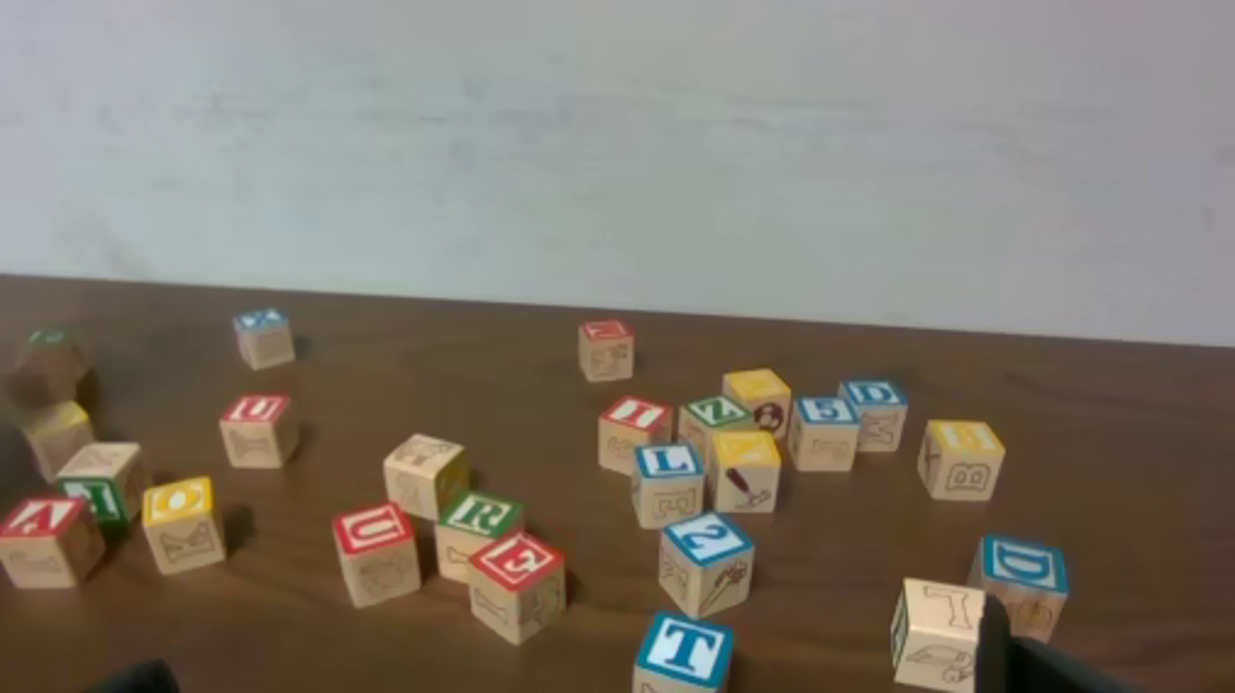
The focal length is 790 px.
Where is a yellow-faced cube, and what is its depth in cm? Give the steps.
Pixel: (962, 450)
Endpoints: (959, 498), (963, 422)
Span in the image = sqrt((963 - 959)**2 + (498 - 422)**2) = 76 px
Actual span ~ 3.9 cm
Depth = focal length * actual span / span in the image = 790 * 3.9 / 76 = 40.5 cm
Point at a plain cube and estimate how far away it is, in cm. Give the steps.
Pixel: (936, 618)
Endpoints: (928, 687), (941, 583)
Span in the image = sqrt((941 - 928)**2 + (687 - 583)**2) = 105 px
Actual span ~ 4.0 cm
Depth = focal length * actual span / span in the image = 790 * 4.0 / 105 = 30.1 cm
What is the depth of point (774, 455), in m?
0.391
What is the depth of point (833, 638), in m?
0.329
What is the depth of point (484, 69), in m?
0.555
